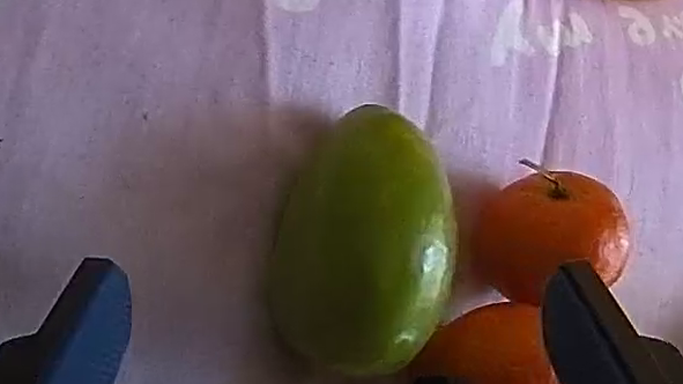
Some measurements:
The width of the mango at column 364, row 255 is 3.5 cm.
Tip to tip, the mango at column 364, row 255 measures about 5.2 cm.
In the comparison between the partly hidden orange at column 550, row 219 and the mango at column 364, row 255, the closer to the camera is the mango.
